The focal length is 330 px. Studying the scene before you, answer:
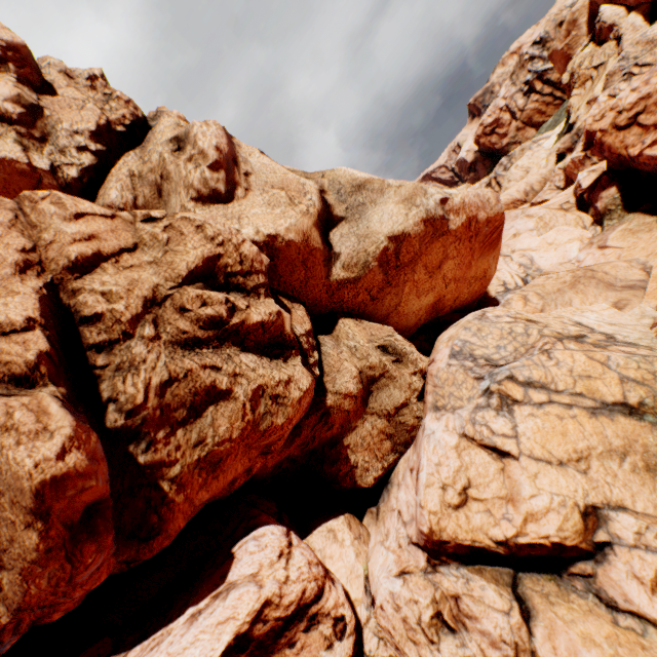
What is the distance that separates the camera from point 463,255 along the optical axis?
1123 cm

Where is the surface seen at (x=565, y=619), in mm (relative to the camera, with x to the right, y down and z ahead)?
(4634, 5700, 6434)

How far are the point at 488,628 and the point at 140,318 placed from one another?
974cm

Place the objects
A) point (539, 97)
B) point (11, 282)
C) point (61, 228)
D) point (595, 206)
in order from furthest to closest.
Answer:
point (539, 97), point (595, 206), point (61, 228), point (11, 282)

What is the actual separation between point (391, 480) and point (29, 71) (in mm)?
19342

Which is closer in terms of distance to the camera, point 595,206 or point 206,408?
point 206,408

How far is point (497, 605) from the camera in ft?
22.5

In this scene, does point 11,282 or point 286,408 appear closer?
point 11,282

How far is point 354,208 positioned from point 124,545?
35.6 ft

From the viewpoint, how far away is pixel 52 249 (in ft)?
21.6

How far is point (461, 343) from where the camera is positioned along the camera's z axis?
10250 millimetres

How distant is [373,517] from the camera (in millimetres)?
11820

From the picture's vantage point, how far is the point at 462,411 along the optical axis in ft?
29.1

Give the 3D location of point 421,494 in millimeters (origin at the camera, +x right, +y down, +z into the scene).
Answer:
(2254, 4022, 7969)

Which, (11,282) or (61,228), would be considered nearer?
(11,282)

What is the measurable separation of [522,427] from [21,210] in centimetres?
1194

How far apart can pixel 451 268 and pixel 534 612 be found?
9153mm

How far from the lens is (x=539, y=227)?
17031 mm

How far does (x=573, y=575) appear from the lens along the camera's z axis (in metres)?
6.95

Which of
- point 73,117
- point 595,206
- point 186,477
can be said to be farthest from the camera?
point 595,206

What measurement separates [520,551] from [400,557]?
3.14m

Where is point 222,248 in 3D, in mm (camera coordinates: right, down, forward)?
(-2580, -1932, 7977)

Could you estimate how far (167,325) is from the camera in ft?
24.1
